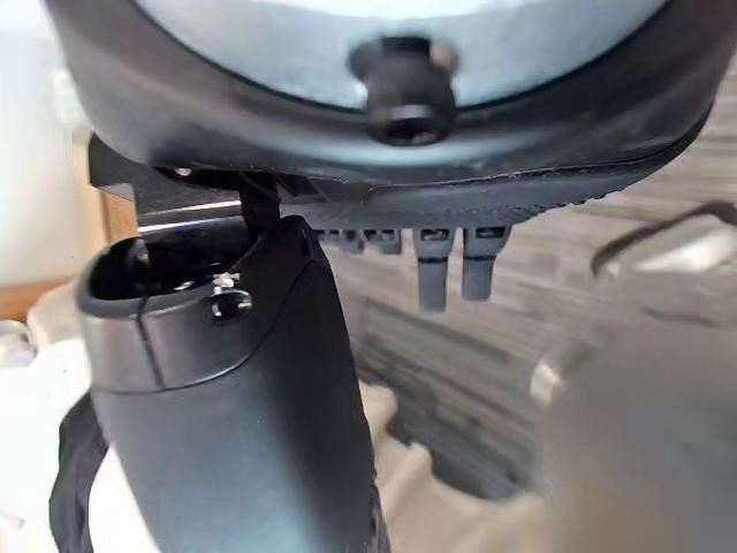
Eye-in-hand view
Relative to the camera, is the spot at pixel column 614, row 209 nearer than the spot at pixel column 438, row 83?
Nope
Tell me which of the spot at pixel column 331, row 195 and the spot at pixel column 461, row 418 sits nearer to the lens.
The spot at pixel column 331, row 195
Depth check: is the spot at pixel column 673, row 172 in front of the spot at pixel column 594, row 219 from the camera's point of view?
Yep
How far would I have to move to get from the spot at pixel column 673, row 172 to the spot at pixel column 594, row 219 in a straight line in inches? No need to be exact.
Around 5 inches
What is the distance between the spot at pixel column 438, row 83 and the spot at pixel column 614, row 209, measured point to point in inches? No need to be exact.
Around 26 inches
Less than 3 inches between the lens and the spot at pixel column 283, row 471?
Yep
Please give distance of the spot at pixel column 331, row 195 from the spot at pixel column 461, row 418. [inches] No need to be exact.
Around 36 inches
